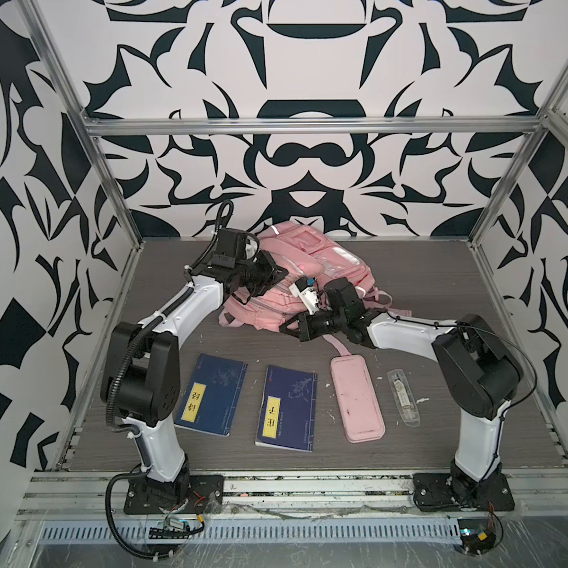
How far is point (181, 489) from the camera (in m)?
0.66
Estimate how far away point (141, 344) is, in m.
0.53
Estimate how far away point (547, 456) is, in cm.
82.1
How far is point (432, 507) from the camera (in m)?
0.74
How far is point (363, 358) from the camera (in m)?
0.93
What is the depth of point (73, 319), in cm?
94.1
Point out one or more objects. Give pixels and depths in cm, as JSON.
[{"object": "clear plastic pen case", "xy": [407, 408], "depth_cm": 86.5}, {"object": "white slotted cable duct", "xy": [134, 533], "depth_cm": 71.5}, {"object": "aluminium frame rail", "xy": [56, 495], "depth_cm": 76.7}]
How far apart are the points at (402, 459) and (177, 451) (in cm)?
49.3
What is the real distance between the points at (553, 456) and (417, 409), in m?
0.31
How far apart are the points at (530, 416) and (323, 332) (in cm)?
56.0
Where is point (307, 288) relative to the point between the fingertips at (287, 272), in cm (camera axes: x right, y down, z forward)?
4.9, 3.9, -6.1
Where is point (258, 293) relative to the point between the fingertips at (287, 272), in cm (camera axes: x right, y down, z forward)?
-6.6, 5.0, -6.4
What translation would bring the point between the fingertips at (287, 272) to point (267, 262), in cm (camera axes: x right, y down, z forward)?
-4.3, -2.1, -9.7
